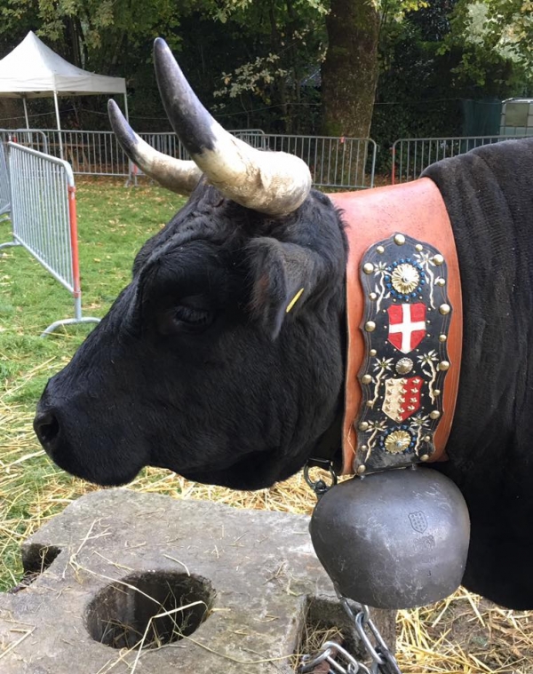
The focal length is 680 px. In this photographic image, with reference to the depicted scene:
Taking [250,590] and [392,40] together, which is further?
[392,40]

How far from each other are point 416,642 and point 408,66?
833 inches

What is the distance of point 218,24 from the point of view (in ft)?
68.9

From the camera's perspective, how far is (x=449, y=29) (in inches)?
835

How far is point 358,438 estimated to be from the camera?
1.79m

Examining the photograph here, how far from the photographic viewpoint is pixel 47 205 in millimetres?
7527

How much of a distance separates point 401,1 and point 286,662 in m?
17.1

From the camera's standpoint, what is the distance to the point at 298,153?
1741cm

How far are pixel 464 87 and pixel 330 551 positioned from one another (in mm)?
21931

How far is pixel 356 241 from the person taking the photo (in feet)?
5.77

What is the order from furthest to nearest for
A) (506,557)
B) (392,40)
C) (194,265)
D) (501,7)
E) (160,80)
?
(392,40) → (501,7) → (506,557) → (194,265) → (160,80)

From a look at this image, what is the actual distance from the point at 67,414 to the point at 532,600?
1504 millimetres

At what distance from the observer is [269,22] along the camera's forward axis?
1952cm

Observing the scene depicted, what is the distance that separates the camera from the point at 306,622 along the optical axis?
2.82 m

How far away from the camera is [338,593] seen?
1.95 m

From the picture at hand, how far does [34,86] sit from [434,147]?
34.8ft

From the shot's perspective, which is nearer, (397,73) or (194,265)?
(194,265)

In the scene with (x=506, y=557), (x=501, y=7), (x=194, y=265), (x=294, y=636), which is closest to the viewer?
(x=194, y=265)

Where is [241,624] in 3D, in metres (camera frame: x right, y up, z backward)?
(-0.10, -1.10, -2.62)

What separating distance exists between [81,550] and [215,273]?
1867 millimetres

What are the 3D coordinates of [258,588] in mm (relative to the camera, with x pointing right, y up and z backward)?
(-35, -1044, -2840)

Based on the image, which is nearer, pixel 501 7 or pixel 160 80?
pixel 160 80

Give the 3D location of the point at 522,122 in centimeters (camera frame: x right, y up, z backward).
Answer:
(784, 658, -2094)
